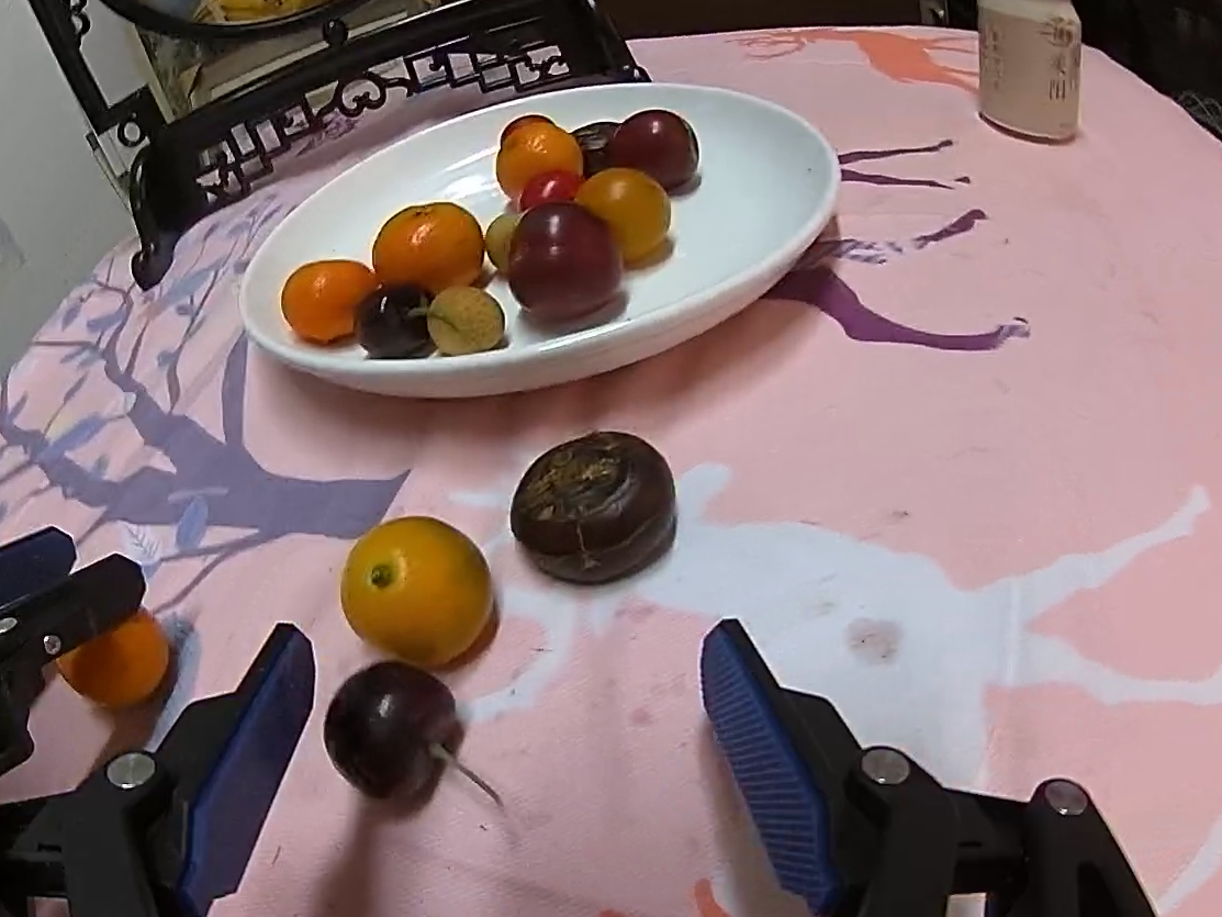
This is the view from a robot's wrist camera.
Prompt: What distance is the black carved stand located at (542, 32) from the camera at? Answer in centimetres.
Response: approximately 42 centimetres

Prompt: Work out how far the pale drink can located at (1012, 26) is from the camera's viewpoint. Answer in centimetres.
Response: approximately 22 centimetres

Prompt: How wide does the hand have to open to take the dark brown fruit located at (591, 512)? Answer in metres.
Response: approximately 0.04 metres

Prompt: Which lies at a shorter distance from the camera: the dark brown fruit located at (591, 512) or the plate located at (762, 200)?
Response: the dark brown fruit

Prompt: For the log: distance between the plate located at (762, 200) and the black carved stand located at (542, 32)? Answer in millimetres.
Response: approximately 277 millimetres

